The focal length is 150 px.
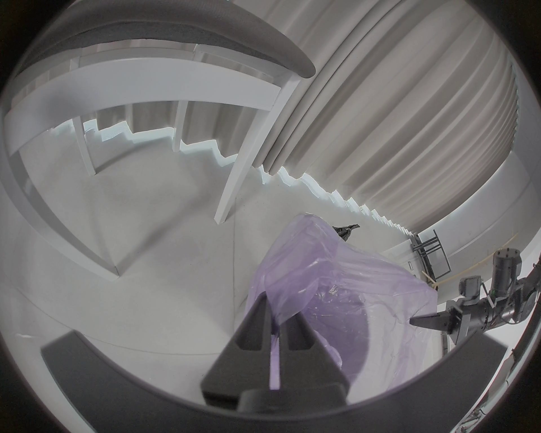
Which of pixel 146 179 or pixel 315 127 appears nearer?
pixel 146 179

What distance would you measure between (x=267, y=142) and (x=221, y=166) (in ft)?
0.747

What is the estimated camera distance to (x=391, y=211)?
42.64 inches

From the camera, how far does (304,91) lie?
0.397 metres

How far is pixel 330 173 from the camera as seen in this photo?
766 millimetres

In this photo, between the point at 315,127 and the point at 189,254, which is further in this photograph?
the point at 315,127

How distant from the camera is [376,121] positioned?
19.88 inches

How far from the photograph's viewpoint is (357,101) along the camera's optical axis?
432mm

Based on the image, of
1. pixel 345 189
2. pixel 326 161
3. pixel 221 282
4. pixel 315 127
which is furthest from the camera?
pixel 345 189

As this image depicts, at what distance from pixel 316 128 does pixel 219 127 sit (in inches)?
16.15

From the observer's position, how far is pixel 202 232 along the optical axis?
416 mm

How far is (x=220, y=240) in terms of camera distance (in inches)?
17.06

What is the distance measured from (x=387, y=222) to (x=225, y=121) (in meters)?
1.632

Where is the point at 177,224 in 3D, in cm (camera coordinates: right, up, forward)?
(-27.2, -2.1, 38.6)

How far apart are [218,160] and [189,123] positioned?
201mm

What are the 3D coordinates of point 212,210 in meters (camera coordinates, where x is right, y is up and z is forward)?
(-0.191, 0.023, 0.473)

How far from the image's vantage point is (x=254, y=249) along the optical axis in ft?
1.569

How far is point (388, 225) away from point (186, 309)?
1.769 meters

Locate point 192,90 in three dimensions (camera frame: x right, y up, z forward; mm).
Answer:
(-79, 129, 109)

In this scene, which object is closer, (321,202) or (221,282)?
(221,282)

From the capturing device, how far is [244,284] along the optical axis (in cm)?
39.1

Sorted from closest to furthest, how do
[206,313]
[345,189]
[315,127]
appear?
1. [206,313]
2. [315,127]
3. [345,189]

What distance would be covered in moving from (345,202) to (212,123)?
97.3 centimetres
